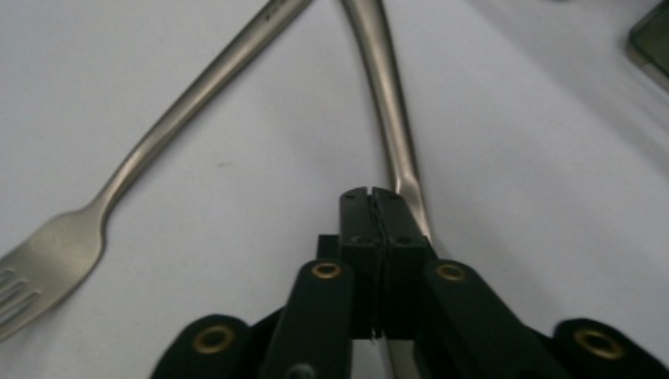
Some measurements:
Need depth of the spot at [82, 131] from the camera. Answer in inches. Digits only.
4.8

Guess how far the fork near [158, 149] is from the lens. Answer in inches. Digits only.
4.7

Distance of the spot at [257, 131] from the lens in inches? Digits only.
4.9

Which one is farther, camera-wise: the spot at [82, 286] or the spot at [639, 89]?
spot at [639, 89]

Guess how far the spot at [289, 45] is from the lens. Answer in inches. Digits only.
5.3

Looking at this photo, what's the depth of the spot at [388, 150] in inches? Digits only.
4.8

